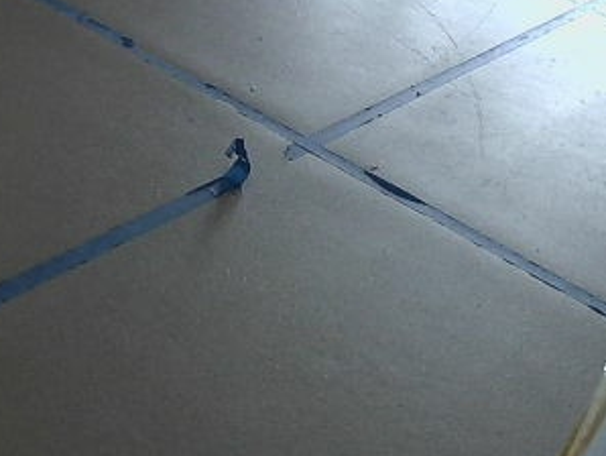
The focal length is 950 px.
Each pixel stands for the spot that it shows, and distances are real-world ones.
dist the spot at (588, 196) to the spot at (222, 39)	247 mm
the spot at (314, 72) distance from lens	592 mm
the spot at (39, 290) distance from lens	381 mm
direct distance the spot at (428, 90)–the spot at (314, 72)	73 mm
the spot at (39, 290) / the spot at (253, 330) distance	83 mm
the spot at (253, 330) camera distance	382 mm
closer to viewer the spot at (41, 454) vs the spot at (222, 39)	the spot at (41, 454)
depth at the spot at (428, 90)	602 mm
